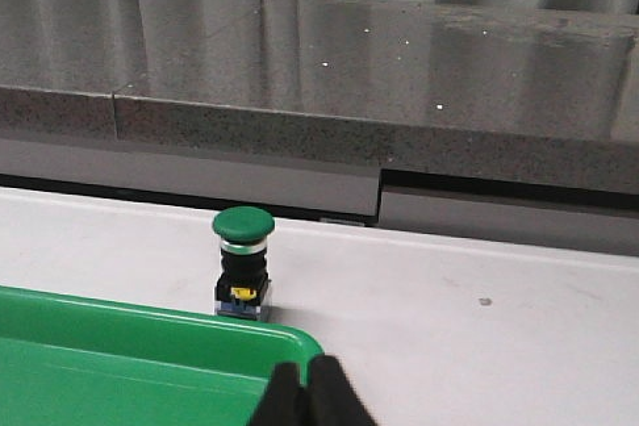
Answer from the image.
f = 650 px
Q1. Mirror this picture across its vertical midline: is the green tray near x=54, y=424 now right or left of centre?
A1. right

Q2. Which way does the green tray near x=54, y=424 travel if it's shoved inward, toward the photo's middle, right or left?
A2. right

